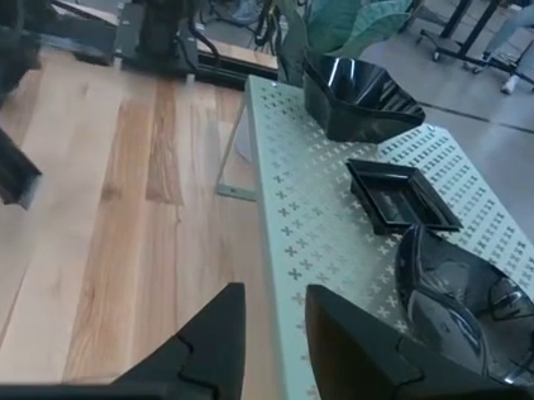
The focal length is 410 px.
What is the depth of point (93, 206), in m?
0.397
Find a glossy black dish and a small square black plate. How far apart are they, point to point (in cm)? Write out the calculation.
Glossy black dish: pixel (365, 112), depth ≈ 30.3 cm
Small square black plate: pixel (392, 189), depth ≈ 29.3 cm
Offset in the image plane ≈ 6.0 cm
Depth offset = 30.3 - 29.3 = 1.0 cm
Straight-line distance = sqrt(offset in the image plane^2 + depth offset^2) = sqrt(6.0^2 + 1.0^2) = 6.1 cm
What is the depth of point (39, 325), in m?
0.299
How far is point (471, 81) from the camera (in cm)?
430.9
